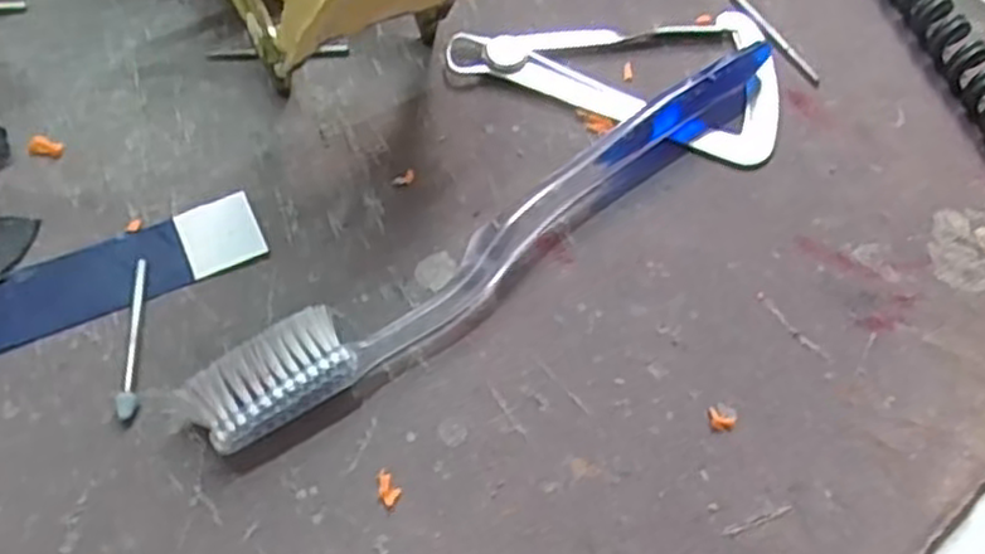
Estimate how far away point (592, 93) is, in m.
0.260
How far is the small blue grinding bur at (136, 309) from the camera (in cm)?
20.9
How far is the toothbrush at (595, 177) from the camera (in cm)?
22.8
